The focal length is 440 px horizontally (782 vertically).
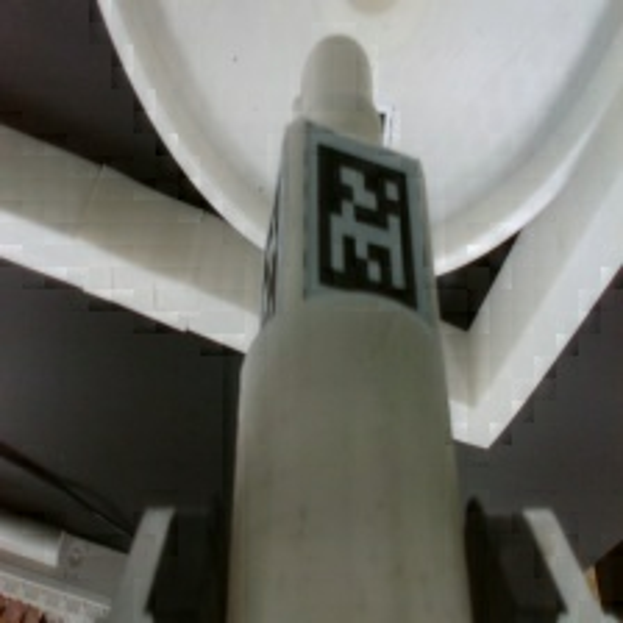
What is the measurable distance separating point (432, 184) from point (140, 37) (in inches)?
5.05

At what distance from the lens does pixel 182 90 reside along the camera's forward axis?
0.18 meters

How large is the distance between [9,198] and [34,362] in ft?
0.41

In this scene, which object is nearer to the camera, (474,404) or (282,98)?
(282,98)

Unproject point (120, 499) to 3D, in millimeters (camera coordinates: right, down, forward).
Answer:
(-172, 96, 389)

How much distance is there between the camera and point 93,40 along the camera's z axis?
188 millimetres

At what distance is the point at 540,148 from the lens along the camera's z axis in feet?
0.60

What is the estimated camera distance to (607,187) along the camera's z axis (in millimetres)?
167

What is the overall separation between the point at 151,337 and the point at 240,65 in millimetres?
137

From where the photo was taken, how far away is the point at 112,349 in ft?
0.94

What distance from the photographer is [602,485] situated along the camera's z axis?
0.31 metres

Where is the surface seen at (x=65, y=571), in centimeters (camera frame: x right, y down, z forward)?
(-24.4, 14.5, 42.9)

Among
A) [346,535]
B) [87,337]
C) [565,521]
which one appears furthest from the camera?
[565,521]

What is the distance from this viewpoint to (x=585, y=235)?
0.18 meters

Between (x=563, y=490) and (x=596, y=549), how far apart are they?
0.07m

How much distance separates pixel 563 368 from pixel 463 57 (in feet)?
0.46

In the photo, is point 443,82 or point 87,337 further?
point 87,337

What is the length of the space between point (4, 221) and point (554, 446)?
323mm

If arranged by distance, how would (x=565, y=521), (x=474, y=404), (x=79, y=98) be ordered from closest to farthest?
(x=79, y=98)
(x=474, y=404)
(x=565, y=521)

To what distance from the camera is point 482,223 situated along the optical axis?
0.20 metres

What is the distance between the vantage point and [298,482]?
69 millimetres

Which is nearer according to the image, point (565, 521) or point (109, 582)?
point (565, 521)

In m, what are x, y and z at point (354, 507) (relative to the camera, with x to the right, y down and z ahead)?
(0.006, 0.017, 0.067)
